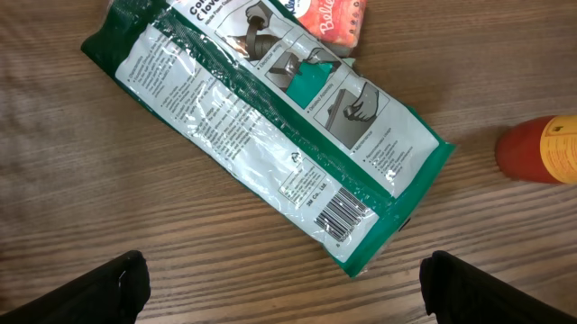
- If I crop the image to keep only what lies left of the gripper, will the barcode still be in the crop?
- No
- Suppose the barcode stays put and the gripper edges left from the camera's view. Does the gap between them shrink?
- No
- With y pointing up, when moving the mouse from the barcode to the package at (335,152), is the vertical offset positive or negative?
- Positive
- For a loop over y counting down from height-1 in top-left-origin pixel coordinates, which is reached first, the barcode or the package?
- The barcode
